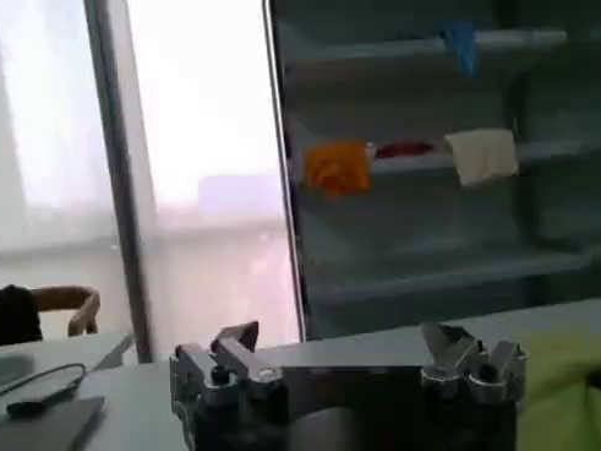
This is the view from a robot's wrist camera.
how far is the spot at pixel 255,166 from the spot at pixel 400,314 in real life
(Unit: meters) Roughly 0.850 meters.
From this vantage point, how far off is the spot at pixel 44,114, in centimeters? Roughly 171.9 centimeters.
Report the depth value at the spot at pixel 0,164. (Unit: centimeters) Roughly 173.2 centimeters.
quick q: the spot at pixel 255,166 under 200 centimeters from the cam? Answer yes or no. Yes.
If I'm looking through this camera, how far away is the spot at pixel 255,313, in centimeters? Roughly 177.8 centimeters.
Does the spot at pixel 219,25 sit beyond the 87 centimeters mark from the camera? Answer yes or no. Yes.
